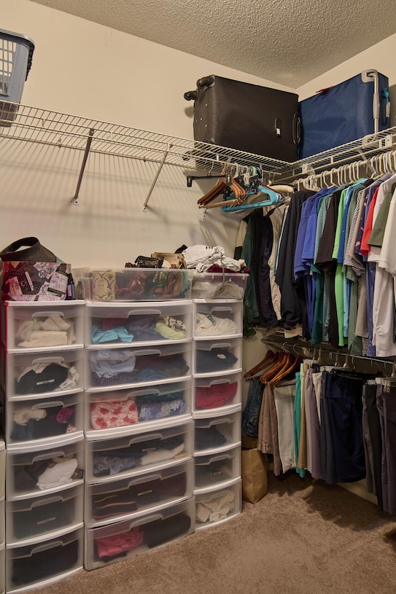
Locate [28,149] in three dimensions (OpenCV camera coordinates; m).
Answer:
(-0.84, -0.73, 2.11)

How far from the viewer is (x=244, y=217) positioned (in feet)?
9.08

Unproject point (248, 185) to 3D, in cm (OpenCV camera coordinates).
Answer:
(28, -61, 232)

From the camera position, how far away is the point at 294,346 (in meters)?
2.67

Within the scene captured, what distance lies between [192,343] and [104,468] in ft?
2.28

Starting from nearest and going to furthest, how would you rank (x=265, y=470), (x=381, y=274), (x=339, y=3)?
1. (x=381, y=274)
2. (x=339, y=3)
3. (x=265, y=470)

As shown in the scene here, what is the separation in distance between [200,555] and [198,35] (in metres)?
2.66

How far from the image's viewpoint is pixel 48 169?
216 centimetres

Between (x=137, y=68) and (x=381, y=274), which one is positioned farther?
(x=137, y=68)

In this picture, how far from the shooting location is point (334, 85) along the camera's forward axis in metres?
2.52

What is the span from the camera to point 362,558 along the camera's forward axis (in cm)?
191

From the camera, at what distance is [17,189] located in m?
2.08

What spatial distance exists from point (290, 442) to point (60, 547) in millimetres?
1283

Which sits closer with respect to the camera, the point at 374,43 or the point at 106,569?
the point at 106,569

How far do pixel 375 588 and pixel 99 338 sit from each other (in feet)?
5.03

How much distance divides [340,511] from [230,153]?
2036mm

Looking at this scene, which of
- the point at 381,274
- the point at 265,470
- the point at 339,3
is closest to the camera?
the point at 381,274

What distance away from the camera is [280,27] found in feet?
7.42

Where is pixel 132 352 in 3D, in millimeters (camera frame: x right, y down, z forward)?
(-303, 256, 1995)

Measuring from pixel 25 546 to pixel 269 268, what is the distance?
1772 mm

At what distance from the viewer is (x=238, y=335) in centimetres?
228

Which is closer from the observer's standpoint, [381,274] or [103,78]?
[381,274]

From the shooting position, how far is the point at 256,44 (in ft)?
8.00
